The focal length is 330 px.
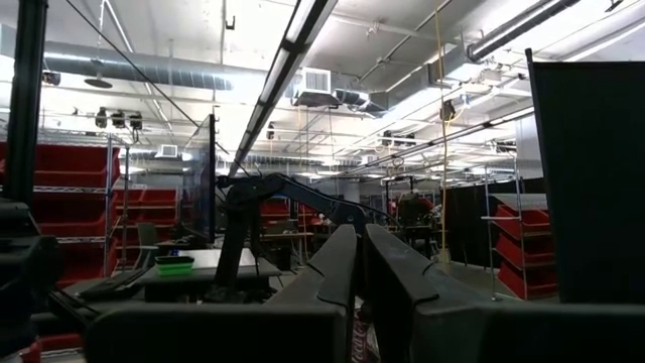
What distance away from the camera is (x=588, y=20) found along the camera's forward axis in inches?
98.92

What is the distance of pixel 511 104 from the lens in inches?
156.03

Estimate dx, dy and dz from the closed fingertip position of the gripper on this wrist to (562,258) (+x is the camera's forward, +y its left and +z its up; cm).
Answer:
(58.6, -50.0, -14.6)

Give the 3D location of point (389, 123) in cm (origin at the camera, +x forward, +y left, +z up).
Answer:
(452.4, -87.7, 82.4)

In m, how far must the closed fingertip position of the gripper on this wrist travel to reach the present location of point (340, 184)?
4.688

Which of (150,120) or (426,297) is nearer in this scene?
(426,297)

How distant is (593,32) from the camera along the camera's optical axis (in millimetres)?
2625

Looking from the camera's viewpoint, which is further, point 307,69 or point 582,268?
point 307,69

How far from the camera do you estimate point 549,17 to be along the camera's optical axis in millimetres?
2179

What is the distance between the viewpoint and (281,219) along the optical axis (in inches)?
156.37

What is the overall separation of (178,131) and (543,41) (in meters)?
4.178

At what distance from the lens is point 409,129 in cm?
468.4

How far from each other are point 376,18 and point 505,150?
296.9 centimetres

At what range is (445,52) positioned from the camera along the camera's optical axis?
305.2 cm

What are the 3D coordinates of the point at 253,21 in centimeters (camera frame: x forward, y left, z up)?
(264.9, 60.0, 132.1)

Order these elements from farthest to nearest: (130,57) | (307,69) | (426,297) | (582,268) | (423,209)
1. (423,209)
2. (307,69)
3. (130,57)
4. (582,268)
5. (426,297)

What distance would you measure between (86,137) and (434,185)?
456.3 cm

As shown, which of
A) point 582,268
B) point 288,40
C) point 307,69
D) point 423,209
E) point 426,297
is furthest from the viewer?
point 423,209

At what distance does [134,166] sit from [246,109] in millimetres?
1585

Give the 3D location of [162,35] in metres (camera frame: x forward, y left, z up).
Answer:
(2.797, 1.424, 1.276)

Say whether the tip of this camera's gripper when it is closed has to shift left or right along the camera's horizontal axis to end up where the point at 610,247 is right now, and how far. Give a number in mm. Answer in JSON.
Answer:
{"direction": "right", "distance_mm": 595}

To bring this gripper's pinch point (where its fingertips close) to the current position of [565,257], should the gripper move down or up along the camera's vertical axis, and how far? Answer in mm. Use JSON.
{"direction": "down", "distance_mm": 143}

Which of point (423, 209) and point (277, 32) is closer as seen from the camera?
point (277, 32)

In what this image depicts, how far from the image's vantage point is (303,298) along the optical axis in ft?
0.193

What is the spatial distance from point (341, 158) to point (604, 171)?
162.79 inches

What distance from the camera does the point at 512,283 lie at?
305.3 centimetres

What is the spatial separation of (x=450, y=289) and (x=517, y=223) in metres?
3.455
